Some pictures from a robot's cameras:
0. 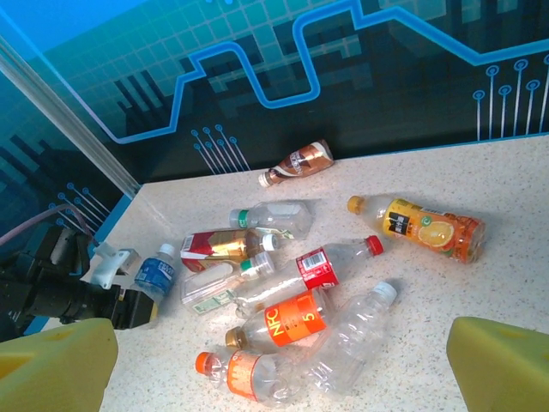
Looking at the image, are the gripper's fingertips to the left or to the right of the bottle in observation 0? left
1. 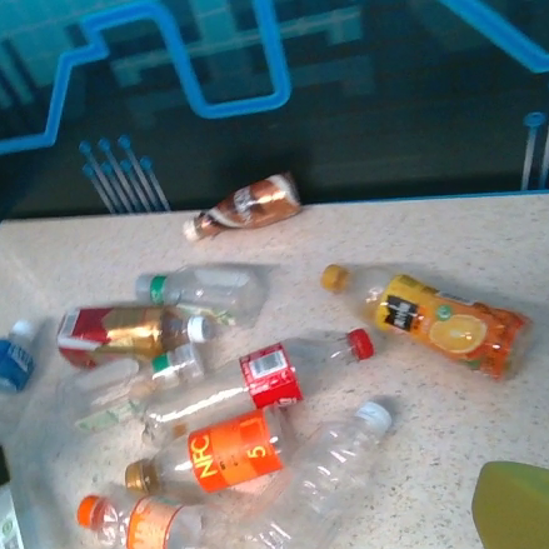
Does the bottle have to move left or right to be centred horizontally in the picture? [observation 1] left
